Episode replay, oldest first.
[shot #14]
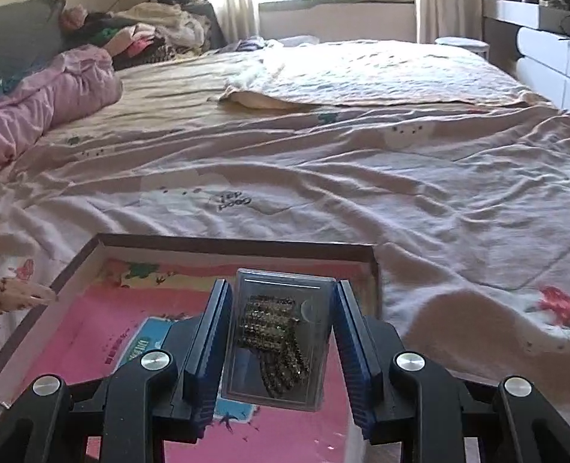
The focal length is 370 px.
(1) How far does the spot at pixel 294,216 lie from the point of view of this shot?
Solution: 42.8cm
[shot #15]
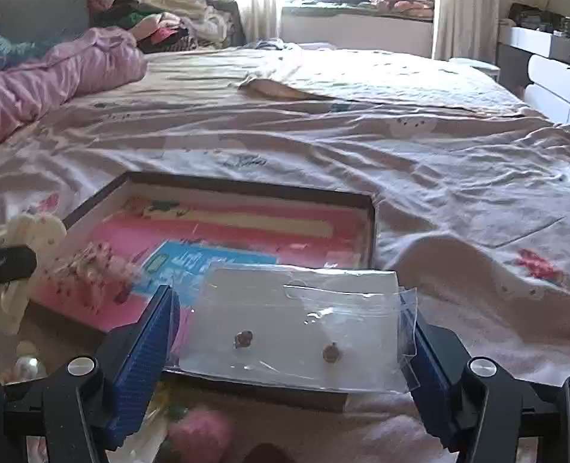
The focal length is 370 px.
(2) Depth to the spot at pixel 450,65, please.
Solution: 137.1cm
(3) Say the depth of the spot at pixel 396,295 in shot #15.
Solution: 10.4cm
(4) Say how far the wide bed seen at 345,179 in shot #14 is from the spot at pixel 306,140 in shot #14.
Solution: 14.3cm
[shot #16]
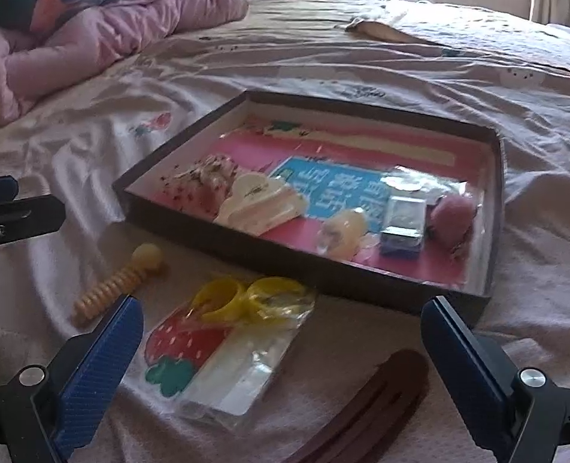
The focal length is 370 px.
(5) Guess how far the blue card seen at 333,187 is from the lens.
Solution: 32.2cm
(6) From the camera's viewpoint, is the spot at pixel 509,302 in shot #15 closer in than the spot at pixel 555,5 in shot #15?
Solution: yes
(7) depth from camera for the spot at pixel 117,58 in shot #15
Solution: 108.0cm
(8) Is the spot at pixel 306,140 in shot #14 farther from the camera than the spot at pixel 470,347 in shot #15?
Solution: yes
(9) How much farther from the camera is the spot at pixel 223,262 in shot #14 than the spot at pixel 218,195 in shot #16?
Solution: 6.8cm
